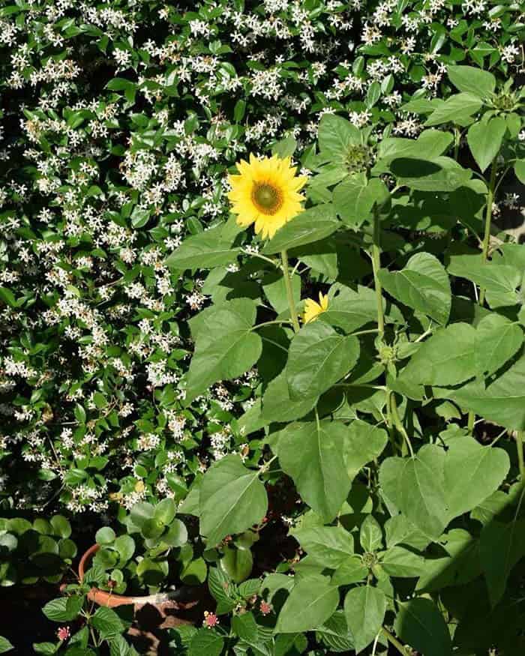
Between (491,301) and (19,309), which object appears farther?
(19,309)

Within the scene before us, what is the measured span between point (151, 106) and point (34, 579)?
1.72 m

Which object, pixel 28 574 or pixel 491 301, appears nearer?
pixel 491 301

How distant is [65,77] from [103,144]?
0.87 ft

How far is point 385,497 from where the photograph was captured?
1.87 m

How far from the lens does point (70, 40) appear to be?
9.11 ft

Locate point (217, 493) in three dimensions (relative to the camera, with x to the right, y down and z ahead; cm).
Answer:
(-11, 41, 190)

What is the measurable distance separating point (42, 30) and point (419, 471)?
6.61 feet

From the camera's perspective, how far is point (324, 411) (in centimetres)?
186

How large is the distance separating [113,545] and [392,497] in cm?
121

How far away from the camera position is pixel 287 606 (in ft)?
6.04

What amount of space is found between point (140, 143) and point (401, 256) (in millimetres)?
1169

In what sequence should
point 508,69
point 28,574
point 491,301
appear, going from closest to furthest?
1. point 491,301
2. point 28,574
3. point 508,69

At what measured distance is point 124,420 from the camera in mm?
3209

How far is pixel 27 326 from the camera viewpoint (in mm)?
2979

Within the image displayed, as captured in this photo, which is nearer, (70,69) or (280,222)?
(280,222)

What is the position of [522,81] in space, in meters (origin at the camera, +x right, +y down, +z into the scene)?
(1.10, -1.04, 3.25)

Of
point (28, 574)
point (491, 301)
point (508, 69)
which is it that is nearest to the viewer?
point (491, 301)

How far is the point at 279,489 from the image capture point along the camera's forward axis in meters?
3.19

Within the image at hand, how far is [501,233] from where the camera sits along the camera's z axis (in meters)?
3.19

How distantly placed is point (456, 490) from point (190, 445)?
1625 mm

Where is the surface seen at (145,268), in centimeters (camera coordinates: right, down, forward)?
(-44, -23, 290)

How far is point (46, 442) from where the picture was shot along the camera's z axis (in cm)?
318
